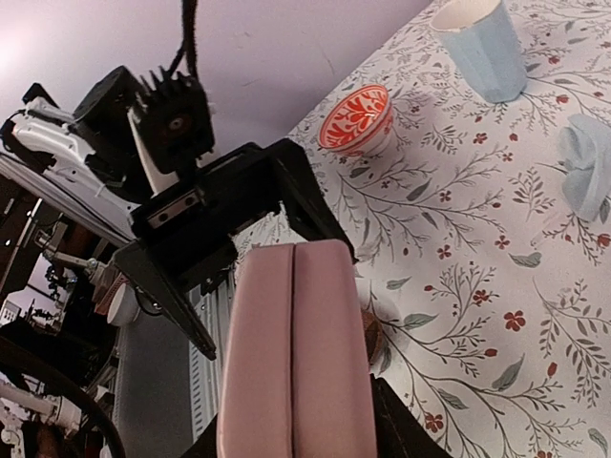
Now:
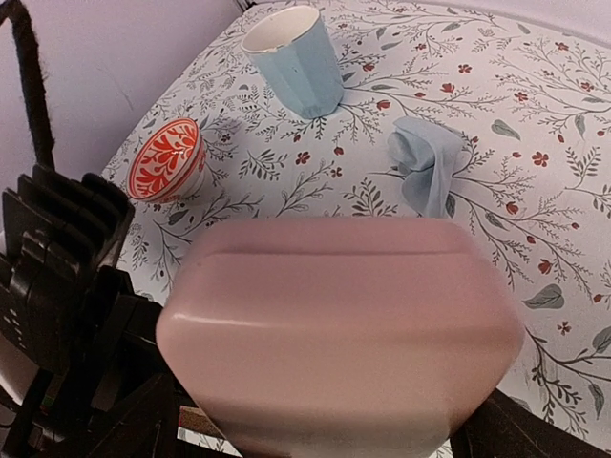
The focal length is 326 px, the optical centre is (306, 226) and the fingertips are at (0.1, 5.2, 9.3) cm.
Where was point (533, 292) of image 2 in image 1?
out of view
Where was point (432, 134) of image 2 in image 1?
[600, 135]
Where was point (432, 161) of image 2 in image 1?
[594, 162]
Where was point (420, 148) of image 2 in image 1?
[587, 147]
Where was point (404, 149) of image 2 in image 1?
[572, 146]
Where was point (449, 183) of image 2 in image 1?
[606, 188]
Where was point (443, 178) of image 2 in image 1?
[601, 181]
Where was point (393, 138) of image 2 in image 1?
[564, 133]
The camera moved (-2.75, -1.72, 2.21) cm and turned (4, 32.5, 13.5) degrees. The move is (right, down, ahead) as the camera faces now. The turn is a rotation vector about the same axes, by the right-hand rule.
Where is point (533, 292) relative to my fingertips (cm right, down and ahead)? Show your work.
Same point in image 1: out of view, so can't triangulate
Estimated depth: about 19.7 cm
Right of the camera: about 16.7 cm
Down from the camera: about 4.8 cm
From the fingertips = (right, down, depth) - fingertips = (16.7, 4.8, 19.7) - (0.1, 5.2, 9.3) = (16.6, -0.4, 10.4) cm
Between the fingers? no
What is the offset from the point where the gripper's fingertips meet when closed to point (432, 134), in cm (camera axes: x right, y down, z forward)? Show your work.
Same point in image 1: (600, 135)
Lens distortion: too large to triangulate
Estimated depth: about 25.0 cm
Right of the camera: about 10.5 cm
Down from the camera: about -7.7 cm
From the fingertips = (right, down, depth) - fingertips = (10.5, -7.7, 25.0) - (0.1, 5.2, 9.3) = (10.4, -12.9, 15.7) cm
Between the fingers? no
